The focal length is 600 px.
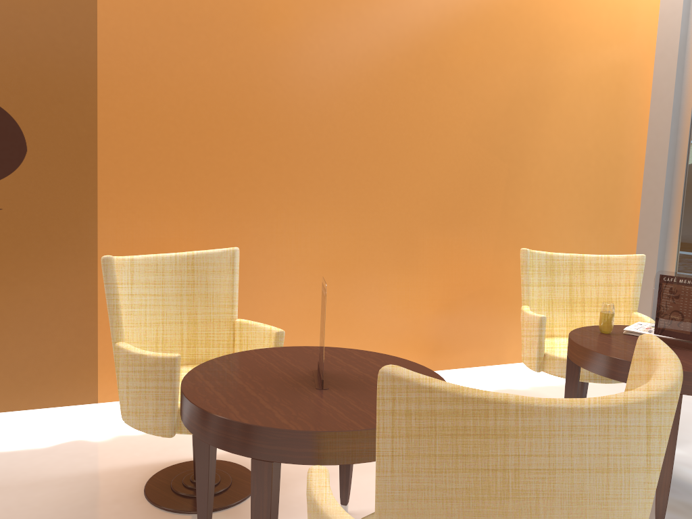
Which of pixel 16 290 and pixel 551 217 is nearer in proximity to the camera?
pixel 16 290

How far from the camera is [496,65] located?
161 inches

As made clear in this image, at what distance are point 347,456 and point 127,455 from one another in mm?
1734

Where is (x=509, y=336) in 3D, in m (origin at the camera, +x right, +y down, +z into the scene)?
(1.20, 0.57, 4.40)

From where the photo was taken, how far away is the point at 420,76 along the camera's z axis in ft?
12.6

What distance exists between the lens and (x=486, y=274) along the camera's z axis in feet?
13.9

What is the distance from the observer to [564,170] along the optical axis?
4431 millimetres

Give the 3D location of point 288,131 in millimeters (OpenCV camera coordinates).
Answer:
(-337, -756, 3537)

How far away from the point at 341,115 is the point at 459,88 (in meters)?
0.88

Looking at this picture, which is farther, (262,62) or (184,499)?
(262,62)

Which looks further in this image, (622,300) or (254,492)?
(622,300)

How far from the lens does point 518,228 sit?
14.2 ft

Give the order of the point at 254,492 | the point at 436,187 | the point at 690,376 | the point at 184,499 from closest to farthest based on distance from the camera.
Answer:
the point at 254,492 → the point at 690,376 → the point at 184,499 → the point at 436,187

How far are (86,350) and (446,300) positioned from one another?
7.51 feet

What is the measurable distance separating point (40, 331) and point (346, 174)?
1925mm

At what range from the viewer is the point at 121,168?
10.5 feet

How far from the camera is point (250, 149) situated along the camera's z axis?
3.46m

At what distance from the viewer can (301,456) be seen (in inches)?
61.7

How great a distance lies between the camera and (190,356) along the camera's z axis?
284cm

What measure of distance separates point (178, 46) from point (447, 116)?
1.75 m

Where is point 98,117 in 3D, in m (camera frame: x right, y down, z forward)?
(-1.29, -0.74, 3.11)

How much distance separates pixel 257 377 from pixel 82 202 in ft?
5.63

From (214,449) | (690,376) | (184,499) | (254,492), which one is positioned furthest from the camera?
(184,499)
